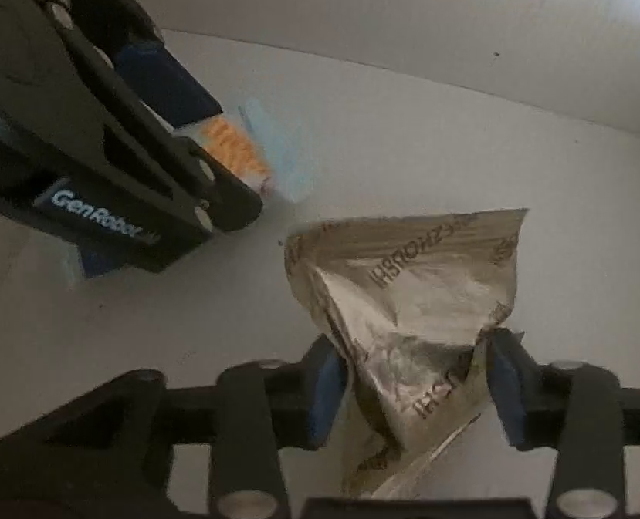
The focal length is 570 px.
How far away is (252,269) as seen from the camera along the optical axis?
22.2 cm

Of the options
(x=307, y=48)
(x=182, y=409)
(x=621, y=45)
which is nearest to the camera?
(x=182, y=409)

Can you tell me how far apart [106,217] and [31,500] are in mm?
66

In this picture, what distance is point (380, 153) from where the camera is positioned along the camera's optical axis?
0.789 feet

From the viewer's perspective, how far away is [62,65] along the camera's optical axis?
4.05 inches

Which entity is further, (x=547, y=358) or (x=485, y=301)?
(x=547, y=358)

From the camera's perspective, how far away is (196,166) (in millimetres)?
150

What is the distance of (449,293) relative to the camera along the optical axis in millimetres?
145

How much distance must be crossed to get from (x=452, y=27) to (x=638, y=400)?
0.183 metres

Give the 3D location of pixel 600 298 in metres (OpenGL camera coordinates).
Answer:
(0.112, -0.018, -0.212)

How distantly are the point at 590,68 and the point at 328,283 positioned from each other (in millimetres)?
162

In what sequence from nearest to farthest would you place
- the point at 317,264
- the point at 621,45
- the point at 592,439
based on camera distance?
the point at 592,439 < the point at 317,264 < the point at 621,45

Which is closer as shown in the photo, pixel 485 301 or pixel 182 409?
pixel 182 409

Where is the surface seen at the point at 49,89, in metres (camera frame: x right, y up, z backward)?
(-0.051, 0.030, -0.095)

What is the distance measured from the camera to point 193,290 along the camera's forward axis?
220 mm

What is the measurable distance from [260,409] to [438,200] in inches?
6.40

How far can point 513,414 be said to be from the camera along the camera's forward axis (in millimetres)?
105

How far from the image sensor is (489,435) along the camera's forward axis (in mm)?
195

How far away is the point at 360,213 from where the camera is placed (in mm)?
230

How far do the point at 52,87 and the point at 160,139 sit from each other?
0.038m

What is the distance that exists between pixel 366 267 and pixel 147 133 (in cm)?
6.2

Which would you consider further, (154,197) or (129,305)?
(129,305)

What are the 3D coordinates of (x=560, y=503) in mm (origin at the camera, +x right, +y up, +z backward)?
(25, -28, -56)
